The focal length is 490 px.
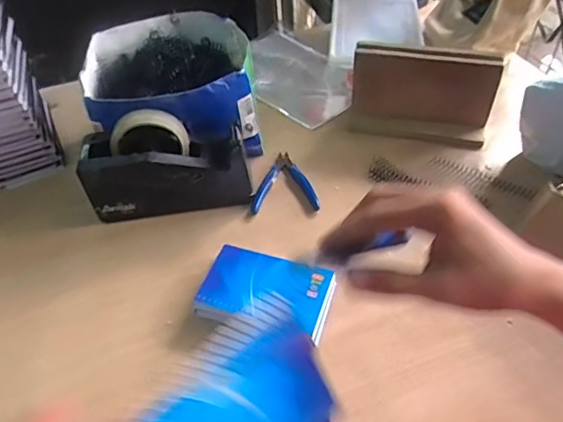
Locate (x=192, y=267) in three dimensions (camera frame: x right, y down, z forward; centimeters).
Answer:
(-10.8, 6.9, 59.6)

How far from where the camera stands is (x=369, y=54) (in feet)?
2.391

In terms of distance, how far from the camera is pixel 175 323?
54.8 cm

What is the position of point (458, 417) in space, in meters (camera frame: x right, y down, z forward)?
(0.169, 0.197, 0.467)

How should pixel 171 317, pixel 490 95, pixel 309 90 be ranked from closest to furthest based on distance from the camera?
pixel 171 317 → pixel 490 95 → pixel 309 90

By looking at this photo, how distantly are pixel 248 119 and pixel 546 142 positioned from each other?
0.421 meters

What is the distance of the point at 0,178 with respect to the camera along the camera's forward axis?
738 millimetres

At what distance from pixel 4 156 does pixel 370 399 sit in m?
0.595

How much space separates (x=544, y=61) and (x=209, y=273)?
0.764 meters

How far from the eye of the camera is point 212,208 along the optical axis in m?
0.662

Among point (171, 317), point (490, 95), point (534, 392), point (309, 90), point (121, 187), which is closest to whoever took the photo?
point (534, 392)

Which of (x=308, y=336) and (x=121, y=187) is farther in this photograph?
(x=121, y=187)

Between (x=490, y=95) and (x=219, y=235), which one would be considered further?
(x=490, y=95)

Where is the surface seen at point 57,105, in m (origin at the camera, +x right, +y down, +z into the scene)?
(-0.411, -0.194, 0.898)

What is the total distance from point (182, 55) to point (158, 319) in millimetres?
392

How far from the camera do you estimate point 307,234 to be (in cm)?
63.3

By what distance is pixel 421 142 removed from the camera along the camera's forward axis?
77.4cm

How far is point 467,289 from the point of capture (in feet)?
0.995

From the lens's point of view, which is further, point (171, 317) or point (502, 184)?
point (502, 184)

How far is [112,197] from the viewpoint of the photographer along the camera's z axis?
25.11 inches

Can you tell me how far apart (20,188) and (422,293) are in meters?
0.661

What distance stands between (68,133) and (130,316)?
40.1cm

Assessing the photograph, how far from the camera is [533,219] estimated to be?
23.61 inches
